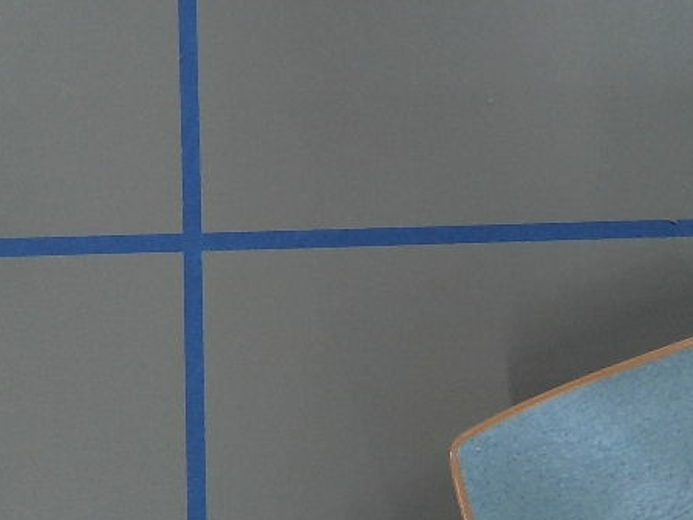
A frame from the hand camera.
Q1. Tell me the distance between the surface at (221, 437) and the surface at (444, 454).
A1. 4.8 in

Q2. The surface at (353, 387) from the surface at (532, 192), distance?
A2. 5.8 in

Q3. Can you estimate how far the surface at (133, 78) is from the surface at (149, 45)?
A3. 0.8 in

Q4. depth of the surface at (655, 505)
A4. 13.1 in

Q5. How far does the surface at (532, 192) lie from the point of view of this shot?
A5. 15.8 in

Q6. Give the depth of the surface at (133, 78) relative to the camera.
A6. 15.8 in

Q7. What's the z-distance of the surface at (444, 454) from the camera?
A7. 15.3 in

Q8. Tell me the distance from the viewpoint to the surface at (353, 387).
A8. 15.4 in

